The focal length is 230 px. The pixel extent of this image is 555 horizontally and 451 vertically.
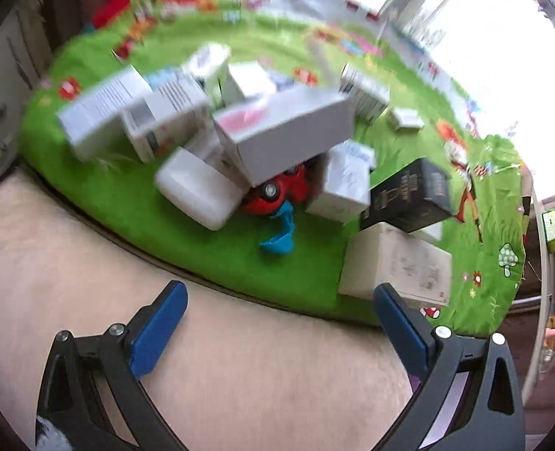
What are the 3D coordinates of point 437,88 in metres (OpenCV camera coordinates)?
(0.410, -0.346, 0.393)

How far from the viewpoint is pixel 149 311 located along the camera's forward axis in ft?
0.278

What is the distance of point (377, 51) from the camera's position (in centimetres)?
36.5

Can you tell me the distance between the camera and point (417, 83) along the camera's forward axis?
368 millimetres

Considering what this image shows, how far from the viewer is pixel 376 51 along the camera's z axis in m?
0.362

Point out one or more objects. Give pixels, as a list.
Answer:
- white plastic holder (200, 188)
- black box (410, 197)
- red toy car (277, 194)
- cream box (397, 266)

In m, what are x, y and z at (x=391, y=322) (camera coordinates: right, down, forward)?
(0.051, 0.045, 0.087)

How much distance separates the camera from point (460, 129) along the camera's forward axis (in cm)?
34.3

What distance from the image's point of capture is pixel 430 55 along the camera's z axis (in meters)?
0.378

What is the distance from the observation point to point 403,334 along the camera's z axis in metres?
0.075

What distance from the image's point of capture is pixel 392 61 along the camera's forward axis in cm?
36.8
